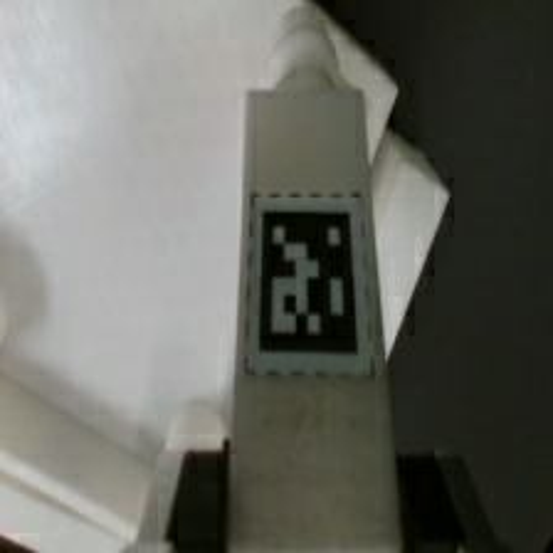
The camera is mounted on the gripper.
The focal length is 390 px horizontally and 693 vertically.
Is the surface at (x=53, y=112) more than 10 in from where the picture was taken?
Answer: No
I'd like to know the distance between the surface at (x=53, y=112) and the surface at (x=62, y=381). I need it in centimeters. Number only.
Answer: 7.6
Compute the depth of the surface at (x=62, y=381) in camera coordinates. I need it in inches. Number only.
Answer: 7.7
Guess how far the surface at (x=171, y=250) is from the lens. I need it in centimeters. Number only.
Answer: 17.9
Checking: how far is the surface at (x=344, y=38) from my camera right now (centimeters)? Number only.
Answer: 14.3
